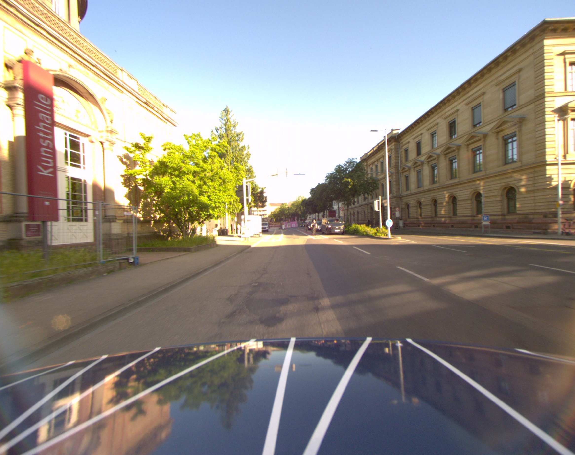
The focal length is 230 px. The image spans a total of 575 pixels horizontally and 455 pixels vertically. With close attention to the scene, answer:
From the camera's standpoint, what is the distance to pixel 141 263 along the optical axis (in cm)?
949

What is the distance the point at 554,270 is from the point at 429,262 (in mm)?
3120

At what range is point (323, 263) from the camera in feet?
29.6

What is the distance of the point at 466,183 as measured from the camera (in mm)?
24984

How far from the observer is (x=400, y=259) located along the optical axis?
8.91 m

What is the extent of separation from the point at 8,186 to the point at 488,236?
96.8ft

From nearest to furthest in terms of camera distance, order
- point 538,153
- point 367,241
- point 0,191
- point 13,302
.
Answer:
1. point 13,302
2. point 0,191
3. point 367,241
4. point 538,153

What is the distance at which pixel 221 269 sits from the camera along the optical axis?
30.0 feet

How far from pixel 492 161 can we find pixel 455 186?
196 inches

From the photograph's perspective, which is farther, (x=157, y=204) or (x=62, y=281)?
(x=157, y=204)

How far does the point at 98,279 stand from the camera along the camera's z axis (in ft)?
22.4

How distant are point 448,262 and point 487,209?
2086 centimetres

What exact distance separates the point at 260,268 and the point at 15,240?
858 centimetres

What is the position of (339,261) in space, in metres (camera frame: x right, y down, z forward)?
(2.14, 1.39, 9.17)

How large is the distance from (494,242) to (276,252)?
45.9 ft

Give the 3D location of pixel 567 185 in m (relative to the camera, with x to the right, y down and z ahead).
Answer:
(22.08, -3.27, 17.08)

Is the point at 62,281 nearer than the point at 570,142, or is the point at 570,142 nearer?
the point at 62,281

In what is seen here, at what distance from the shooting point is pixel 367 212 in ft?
175

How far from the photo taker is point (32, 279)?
5.59 m

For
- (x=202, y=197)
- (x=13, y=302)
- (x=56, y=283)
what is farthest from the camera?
(x=202, y=197)

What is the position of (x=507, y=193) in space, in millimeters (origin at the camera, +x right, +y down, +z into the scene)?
(21011, -3217, 20851)

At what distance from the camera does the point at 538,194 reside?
17809 millimetres

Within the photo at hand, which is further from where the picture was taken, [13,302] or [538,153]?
[538,153]
